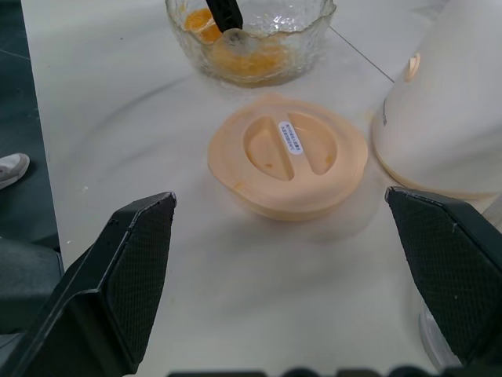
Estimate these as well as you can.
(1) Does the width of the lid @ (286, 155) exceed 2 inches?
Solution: yes
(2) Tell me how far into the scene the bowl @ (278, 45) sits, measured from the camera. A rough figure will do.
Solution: 12 inches.
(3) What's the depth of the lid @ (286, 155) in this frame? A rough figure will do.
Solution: It's roughly 10 inches from the lens.
